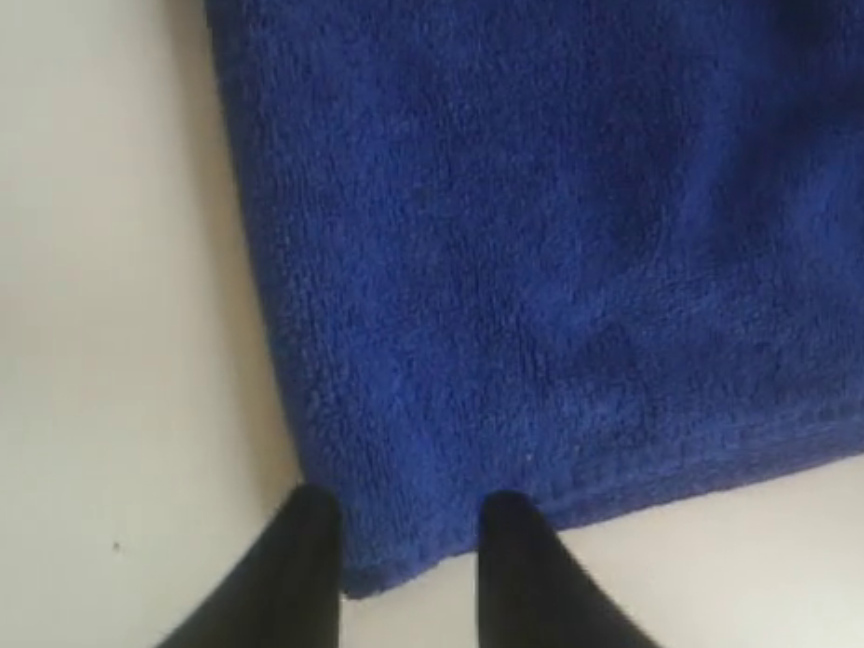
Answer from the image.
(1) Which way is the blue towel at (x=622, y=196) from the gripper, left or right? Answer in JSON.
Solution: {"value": "right"}
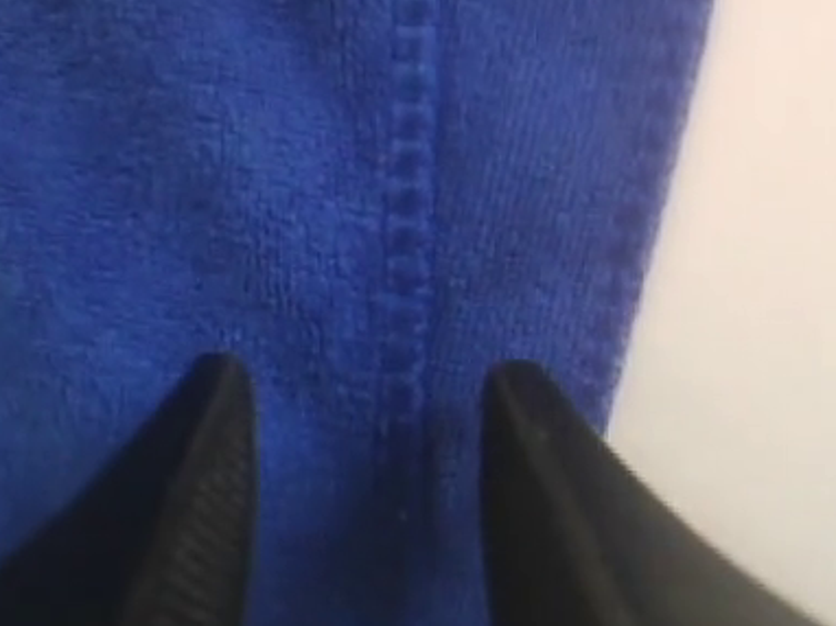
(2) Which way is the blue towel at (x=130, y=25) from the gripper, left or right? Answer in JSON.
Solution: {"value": "left"}
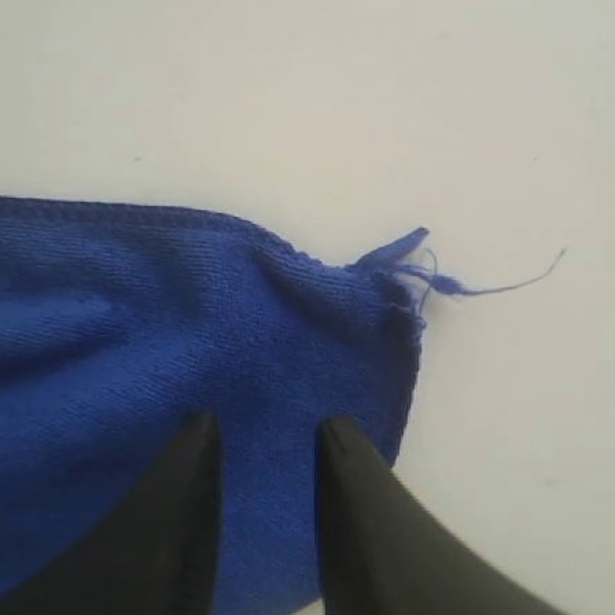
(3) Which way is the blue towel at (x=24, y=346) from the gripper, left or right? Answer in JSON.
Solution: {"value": "left"}
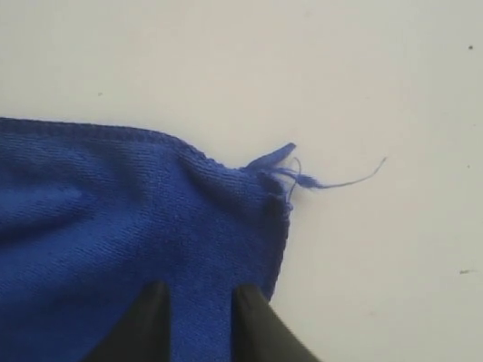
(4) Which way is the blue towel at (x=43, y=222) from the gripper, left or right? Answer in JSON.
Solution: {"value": "left"}
